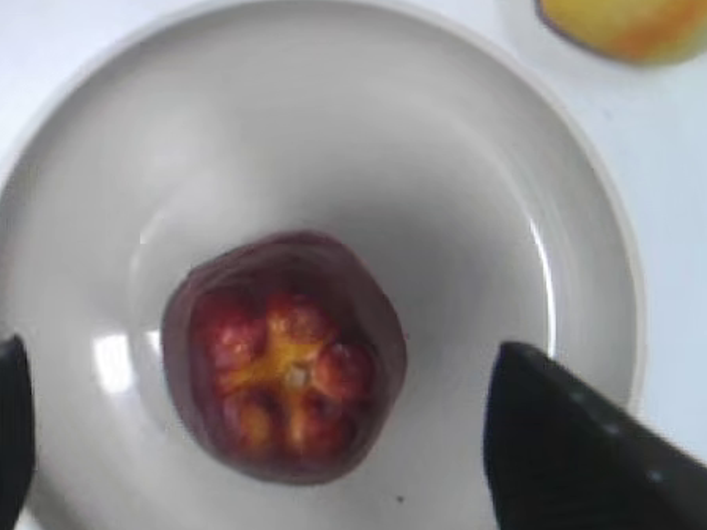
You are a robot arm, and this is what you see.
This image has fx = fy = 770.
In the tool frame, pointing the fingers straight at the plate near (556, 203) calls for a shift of 10 centimetres to the right and 2 centimetres down.
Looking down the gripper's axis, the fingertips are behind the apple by 6 centimetres.
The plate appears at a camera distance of 27 centimetres.
